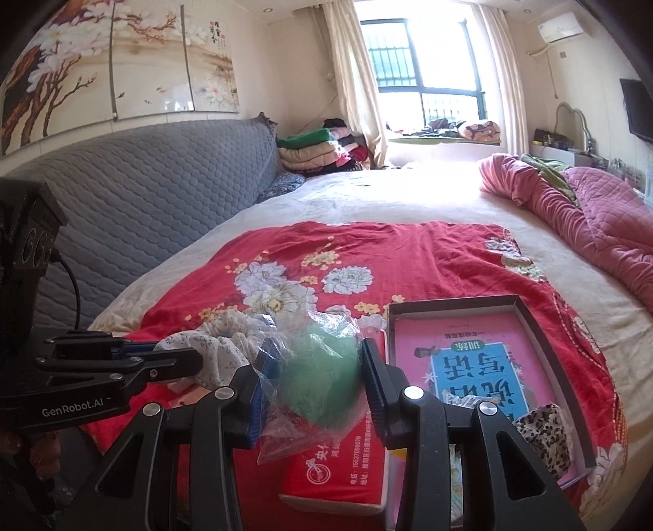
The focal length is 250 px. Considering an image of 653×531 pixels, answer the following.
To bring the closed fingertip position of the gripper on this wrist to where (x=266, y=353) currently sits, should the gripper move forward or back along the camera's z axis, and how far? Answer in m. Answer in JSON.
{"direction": "back", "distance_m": 0.028}

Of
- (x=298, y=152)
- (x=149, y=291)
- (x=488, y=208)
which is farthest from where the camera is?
(x=298, y=152)

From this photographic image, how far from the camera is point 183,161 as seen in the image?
0.927 metres

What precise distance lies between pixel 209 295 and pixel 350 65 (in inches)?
108.35

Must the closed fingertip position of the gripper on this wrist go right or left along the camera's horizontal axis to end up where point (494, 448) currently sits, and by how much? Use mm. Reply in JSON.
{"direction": "right", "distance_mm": 46}

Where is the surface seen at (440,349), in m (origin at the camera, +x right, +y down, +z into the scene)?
(0.160, 0.093, 0.305)

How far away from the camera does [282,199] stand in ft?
4.146

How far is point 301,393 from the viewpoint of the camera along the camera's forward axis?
0.089 meters

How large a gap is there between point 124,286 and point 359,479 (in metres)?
0.846

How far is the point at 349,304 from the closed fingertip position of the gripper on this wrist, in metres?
0.303

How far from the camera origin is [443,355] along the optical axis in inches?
11.54

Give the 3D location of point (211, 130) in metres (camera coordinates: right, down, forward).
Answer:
(-0.614, -0.826, 1.126)

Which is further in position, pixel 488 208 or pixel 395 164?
pixel 395 164

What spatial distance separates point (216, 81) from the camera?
4.255ft

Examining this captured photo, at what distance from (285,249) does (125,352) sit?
560 millimetres

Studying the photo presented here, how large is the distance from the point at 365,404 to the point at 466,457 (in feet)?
0.178

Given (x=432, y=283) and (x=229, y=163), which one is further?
(x=229, y=163)

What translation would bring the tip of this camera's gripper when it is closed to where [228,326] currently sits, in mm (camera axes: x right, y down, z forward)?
(-71, -2, 47)

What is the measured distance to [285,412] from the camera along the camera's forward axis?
88 millimetres

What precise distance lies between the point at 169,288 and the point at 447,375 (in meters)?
0.671

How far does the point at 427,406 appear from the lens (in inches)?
2.67

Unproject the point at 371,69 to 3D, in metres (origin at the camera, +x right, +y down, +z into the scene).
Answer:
(0.531, -2.240, 1.949)

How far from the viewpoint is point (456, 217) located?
0.708 meters

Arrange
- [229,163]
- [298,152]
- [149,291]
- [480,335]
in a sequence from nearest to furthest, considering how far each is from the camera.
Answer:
[480,335] < [149,291] < [229,163] < [298,152]

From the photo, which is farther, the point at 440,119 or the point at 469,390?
the point at 440,119

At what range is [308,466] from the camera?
5.49 inches

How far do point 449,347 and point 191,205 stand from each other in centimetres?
108.6
